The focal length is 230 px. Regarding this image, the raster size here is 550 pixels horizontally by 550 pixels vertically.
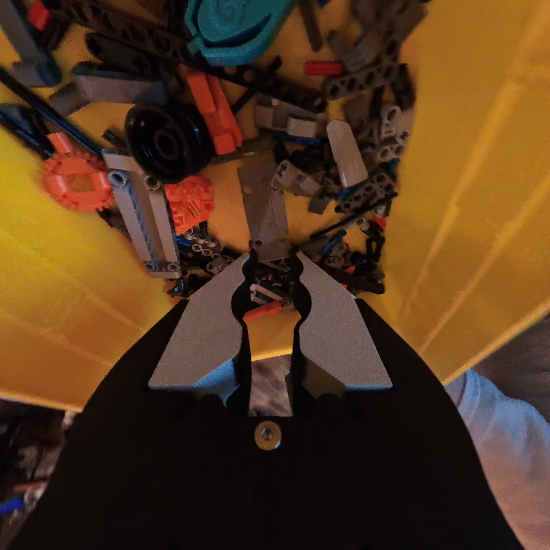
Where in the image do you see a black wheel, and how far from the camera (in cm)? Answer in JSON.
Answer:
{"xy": [166, 143], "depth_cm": 10.6}

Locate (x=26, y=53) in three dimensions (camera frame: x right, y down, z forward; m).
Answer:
(-0.090, -0.080, 0.084)

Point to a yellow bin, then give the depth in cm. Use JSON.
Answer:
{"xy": [476, 208], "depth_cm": 10.0}

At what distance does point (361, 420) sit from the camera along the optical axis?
0.06m

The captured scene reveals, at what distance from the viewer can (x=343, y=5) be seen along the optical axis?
8.9 cm

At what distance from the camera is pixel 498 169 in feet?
0.28

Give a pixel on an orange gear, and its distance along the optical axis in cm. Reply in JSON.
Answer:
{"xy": [76, 183], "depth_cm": 12.0}

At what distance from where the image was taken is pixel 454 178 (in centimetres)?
10.5

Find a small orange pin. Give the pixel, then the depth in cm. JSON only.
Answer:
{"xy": [261, 311], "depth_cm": 22.1}

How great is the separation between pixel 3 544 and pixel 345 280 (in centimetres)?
403.0

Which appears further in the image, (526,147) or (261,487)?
(526,147)

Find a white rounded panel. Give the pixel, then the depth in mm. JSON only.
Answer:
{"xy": [346, 153], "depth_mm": 125}

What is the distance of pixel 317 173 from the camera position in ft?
0.46

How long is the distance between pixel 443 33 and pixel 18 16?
0.15 meters

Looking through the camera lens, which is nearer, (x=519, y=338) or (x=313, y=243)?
(x=313, y=243)

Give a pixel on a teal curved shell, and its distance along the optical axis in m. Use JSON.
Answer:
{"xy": [232, 27], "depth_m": 0.077}

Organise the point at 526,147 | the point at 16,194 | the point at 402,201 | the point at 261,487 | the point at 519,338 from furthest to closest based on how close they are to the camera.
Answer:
the point at 519,338 → the point at 402,201 → the point at 16,194 → the point at 526,147 → the point at 261,487

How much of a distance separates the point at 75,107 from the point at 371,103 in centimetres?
13.5

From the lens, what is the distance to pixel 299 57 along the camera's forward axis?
0.10 metres

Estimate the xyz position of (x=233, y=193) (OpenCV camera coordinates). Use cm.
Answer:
(-2.6, -5.1, 14.4)

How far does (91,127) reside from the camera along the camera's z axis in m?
0.11

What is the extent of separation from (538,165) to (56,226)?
19.8cm

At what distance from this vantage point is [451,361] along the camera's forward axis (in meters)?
0.15
